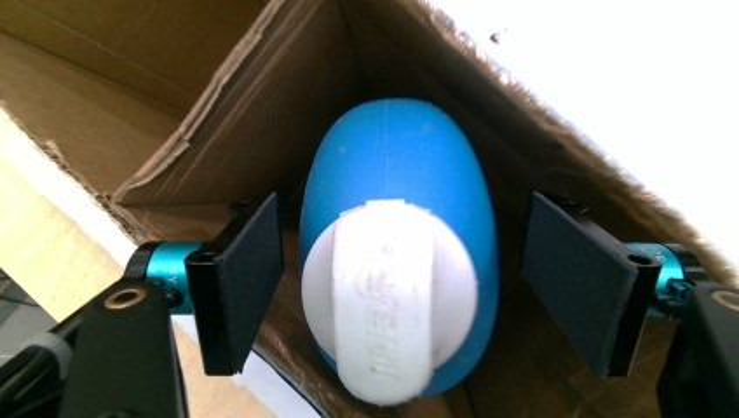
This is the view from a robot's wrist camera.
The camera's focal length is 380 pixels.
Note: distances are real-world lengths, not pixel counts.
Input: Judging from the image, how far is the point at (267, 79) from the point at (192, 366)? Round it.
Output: about 24 centimeters
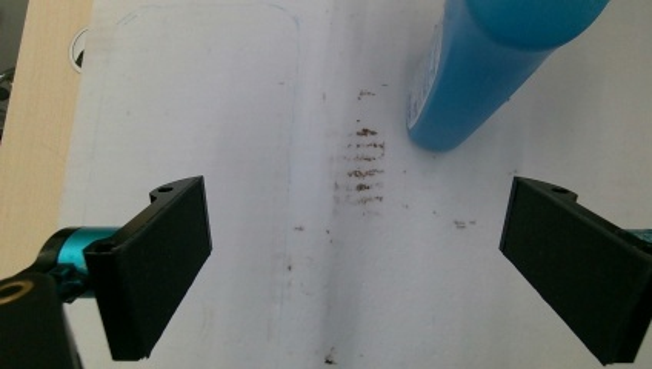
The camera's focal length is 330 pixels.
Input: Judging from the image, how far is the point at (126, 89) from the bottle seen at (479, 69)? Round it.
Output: about 29 centimeters
